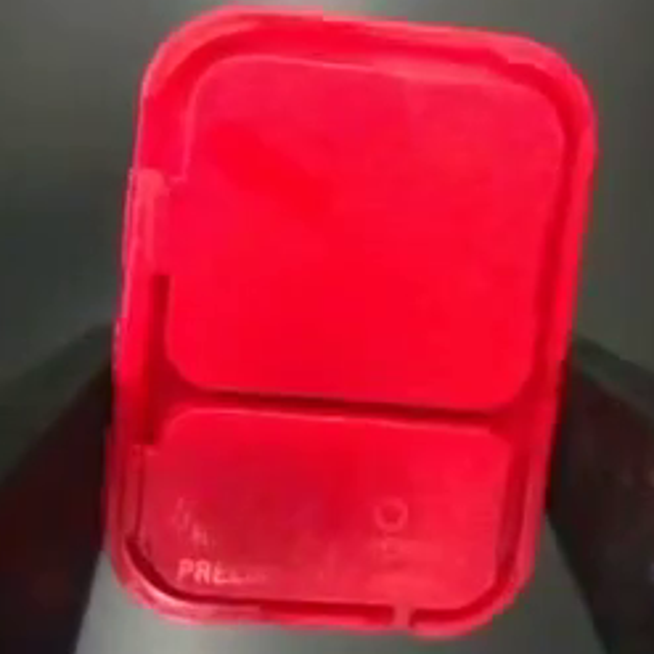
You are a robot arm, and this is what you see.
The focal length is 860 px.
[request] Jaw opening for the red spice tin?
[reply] 1.9 inches
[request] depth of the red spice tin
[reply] 3.5 inches
